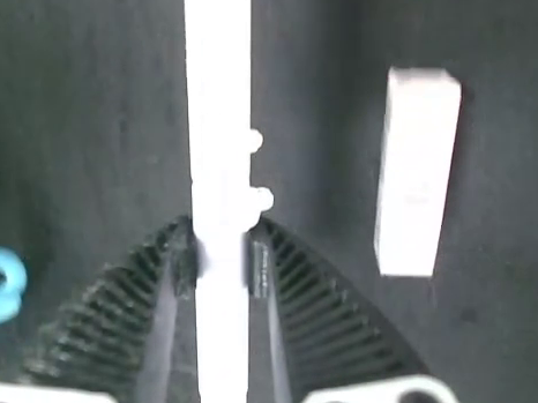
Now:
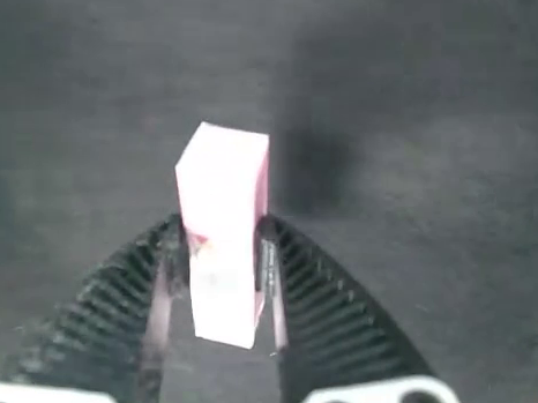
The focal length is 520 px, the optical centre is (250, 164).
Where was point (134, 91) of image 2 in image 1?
[156, 97]
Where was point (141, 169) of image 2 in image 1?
[181, 176]
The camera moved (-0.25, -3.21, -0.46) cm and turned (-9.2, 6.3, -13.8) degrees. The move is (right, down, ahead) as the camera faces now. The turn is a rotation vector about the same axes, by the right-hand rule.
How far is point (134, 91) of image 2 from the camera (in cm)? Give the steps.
Match in image 1: (156, 97)
Lens distortion: small
Corrected for the turn = (156, 97) rotated by (9.2, -6.3, 13.8) degrees = (122, -22)
Disparity in y = -22 − 91 = -113 px
Pixels from centre = -22 − 164 = -186 px
Depth = (focal length × move down − pixels from centre × move ahead) ÷ disparity = (520 × (-3.21) − (-186) × (-0.46)) ÷ (-113) = (-1669.2 − 85.56) ÷ (-113) = -1754.76 ÷ (-113) = 15.5 cm
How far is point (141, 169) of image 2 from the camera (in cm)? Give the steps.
Match in image 1: (181, 176)
Lens distortion: small
Corrected for the turn = (181, 176) rotated by (9.2, -6.3, 13.8) degrees = (130, 68)
Disparity in y = 68 − 169 = -101 px
Pixels from centre = 68 − 164 = -96 px
Depth = (focal length × move down − pixels from centre × move ahead) ÷ disparity = (520 × (-3.21) − (-96) × (-0.46)) ÷ (-101) = (-1669.2 − 44.16) ÷ (-101) = -1713.36 ÷ (-101) = 17.0 cm
